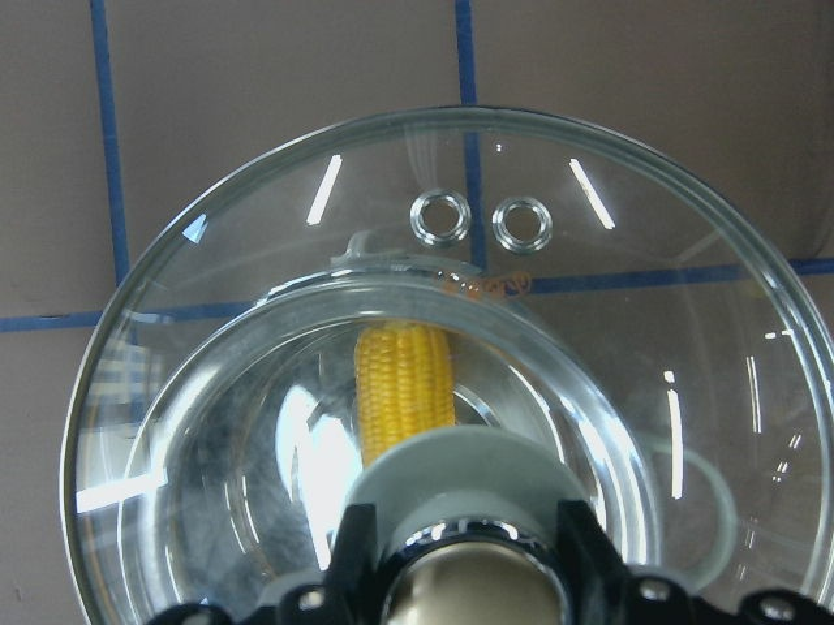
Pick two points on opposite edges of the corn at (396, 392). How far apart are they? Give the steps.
Physical size ≈ 4.8 cm
Edge pixels: (356, 395), (452, 389)
Apparent size = √((452 − 356)² + (395 − 389)²) = 96 px
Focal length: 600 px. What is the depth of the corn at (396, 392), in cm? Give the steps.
Depth = focal length × physical size / apparent size = 600 × 4.8 / 96 = 30.0 cm
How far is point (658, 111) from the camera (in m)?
0.376
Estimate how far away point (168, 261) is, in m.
0.179
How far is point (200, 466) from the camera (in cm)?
21.9
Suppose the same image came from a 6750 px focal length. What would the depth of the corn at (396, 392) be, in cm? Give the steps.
Depth = focal length × physical size / apparent size = 6750 × 4.8 / 96 = 337.5 cm
